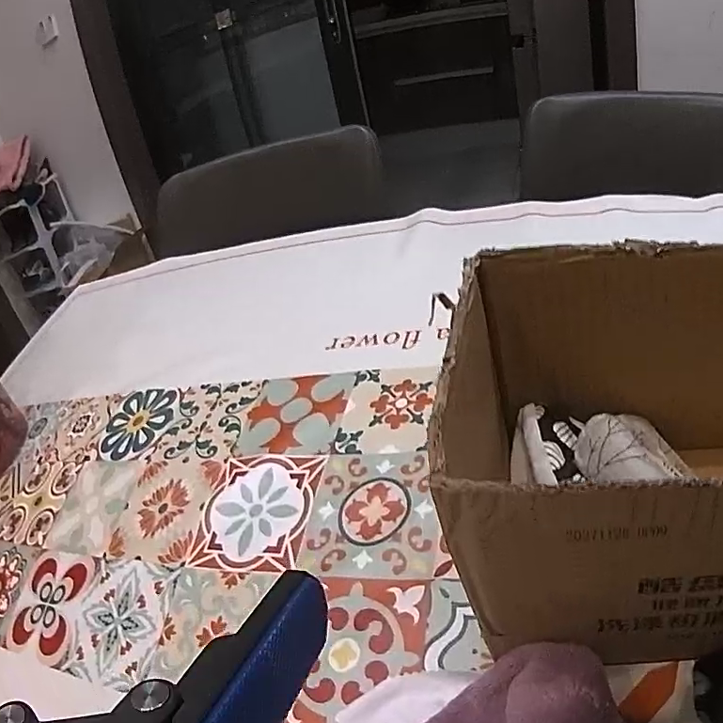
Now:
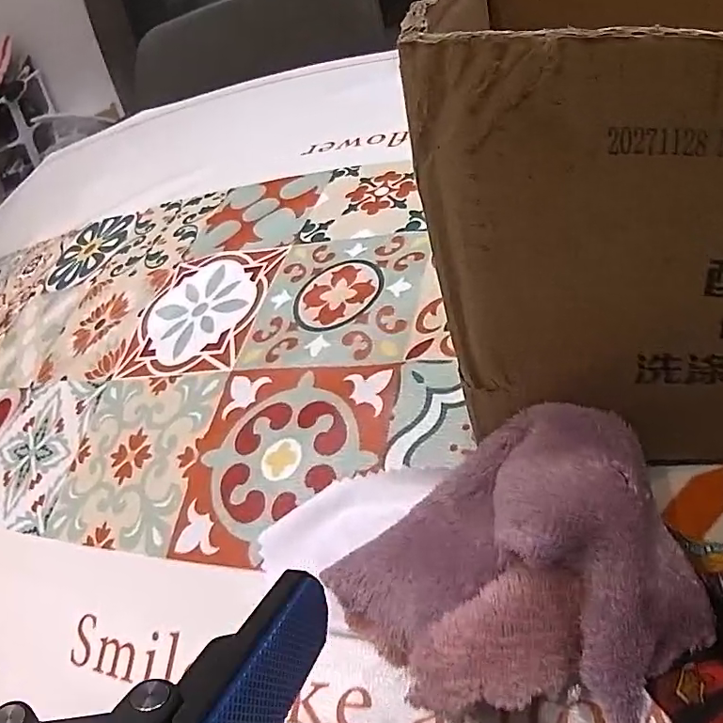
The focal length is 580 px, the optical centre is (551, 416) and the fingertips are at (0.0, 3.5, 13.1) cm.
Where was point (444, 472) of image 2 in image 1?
[469, 677]
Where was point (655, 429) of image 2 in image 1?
[617, 649]
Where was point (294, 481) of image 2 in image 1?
[356, 673]
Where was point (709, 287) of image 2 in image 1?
[641, 590]
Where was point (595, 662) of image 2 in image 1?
out of view
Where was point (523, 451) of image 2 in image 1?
[523, 678]
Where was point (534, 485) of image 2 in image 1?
[530, 707]
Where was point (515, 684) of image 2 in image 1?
out of view
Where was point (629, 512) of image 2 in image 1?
[592, 721]
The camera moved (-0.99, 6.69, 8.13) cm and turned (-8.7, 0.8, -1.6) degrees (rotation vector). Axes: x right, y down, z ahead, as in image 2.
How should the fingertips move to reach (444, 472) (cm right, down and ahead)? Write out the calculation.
Same point in image 1: (469, 677)
Lens distortion: too large to triangulate
Depth by eye ≈ 20.8 cm
Right of the camera = (x - centre x) × depth / focal length = (444 - 551) × 20.8 / 580 = -3.8 cm
Down from the camera = (y - centre y) × depth / focal length = (472 - 416) × 20.8 / 580 = 2.0 cm
Offset = (right, down, depth) - fingertips = (-3.8, 2.0, 20.8) - (0.0, 3.5, 13.1) = (-3.8, -1.5, 7.7) cm
Is that point where the fingertips would close? no
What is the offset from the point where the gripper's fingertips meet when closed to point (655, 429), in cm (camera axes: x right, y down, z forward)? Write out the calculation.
Same point in image 1: (617, 649)
Lens distortion: too large to triangulate
Depth by eye ≈ 19.2 cm
Right of the camera = (x - centre x) × depth / focal length = (655 - 551) × 19.2 / 580 = 3.4 cm
Down from the camera = (y - centre y) × depth / focal length = (429 - 416) × 19.2 / 580 = 0.4 cm
Offset = (right, down, depth) - fingertips = (3.4, 0.4, 19.2) - (0.0, 3.5, 13.1) = (3.4, -3.1, 6.1) cm
Is that point where the fingertips would close? no
